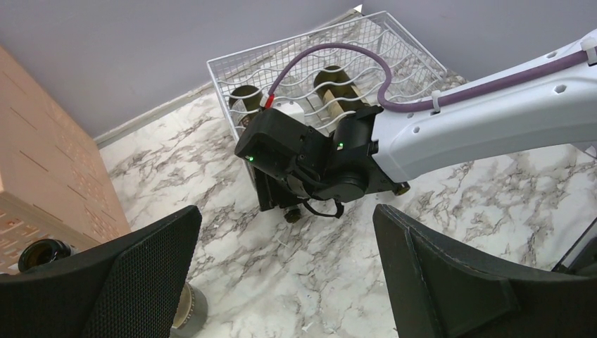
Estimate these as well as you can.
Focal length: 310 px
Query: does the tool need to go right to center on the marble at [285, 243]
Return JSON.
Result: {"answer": false}
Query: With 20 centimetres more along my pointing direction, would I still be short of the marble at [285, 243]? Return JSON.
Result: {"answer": false}
